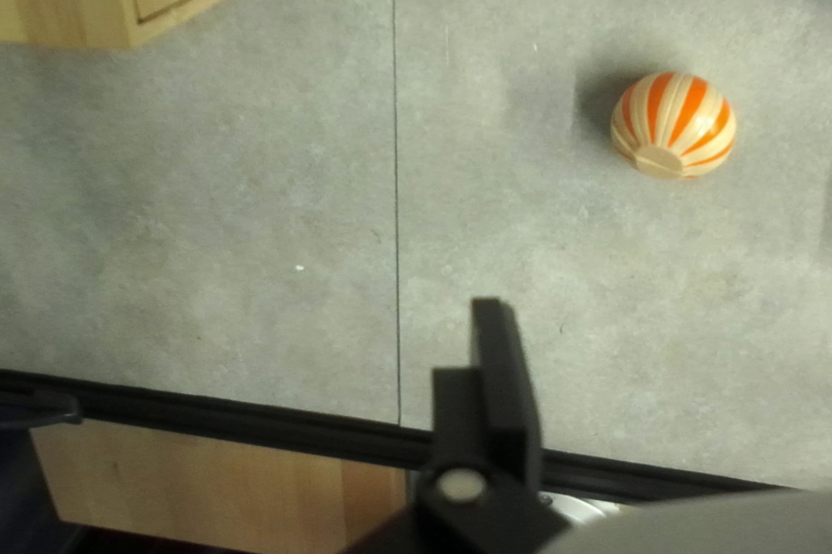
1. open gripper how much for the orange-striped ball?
5.4 cm
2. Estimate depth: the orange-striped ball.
36.1 cm
